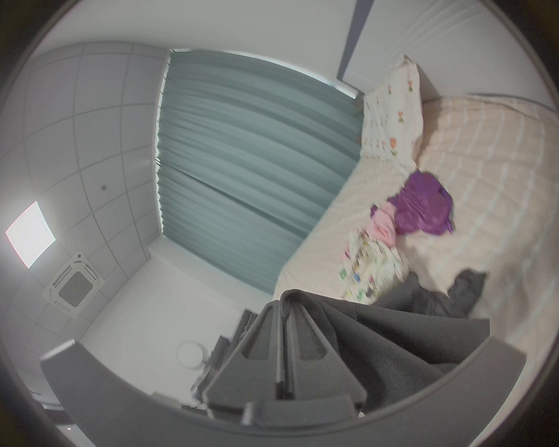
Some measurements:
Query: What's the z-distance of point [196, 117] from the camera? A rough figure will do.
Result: 1.4 m
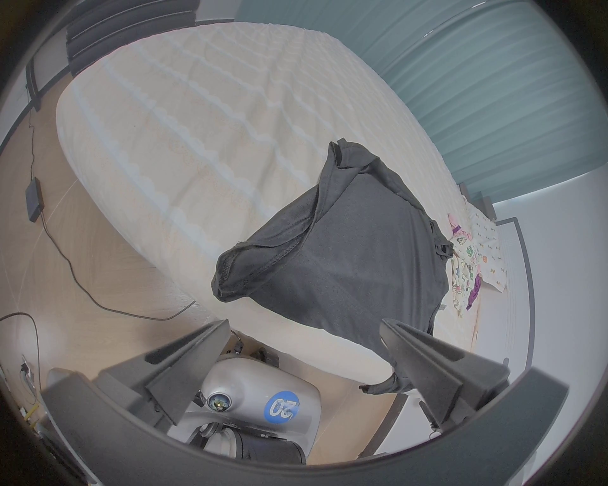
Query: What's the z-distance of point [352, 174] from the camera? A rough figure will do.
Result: 0.3 m
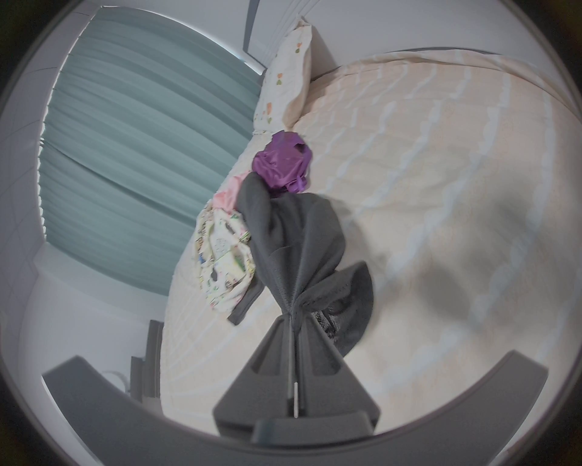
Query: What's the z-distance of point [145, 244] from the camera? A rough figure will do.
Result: 1.5 m
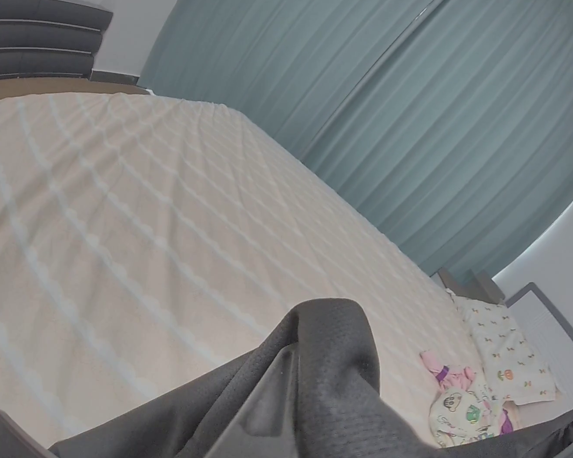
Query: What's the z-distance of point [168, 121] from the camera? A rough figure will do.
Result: 0.6 m
